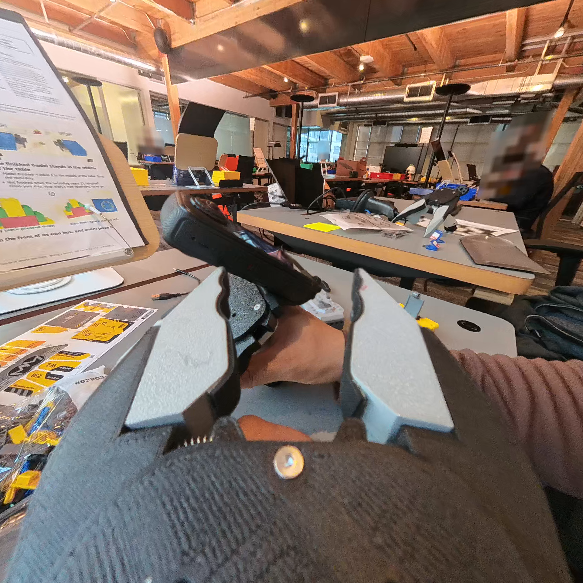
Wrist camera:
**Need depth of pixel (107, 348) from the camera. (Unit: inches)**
approx. 12.3 inches

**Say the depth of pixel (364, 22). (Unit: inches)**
approx. 123.7 inches

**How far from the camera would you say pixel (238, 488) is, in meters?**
approx. 0.046 meters

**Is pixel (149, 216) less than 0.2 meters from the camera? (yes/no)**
no

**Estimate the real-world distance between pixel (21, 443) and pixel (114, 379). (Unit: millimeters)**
approx. 215 millimeters

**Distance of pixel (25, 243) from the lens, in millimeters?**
approx. 335 millimeters

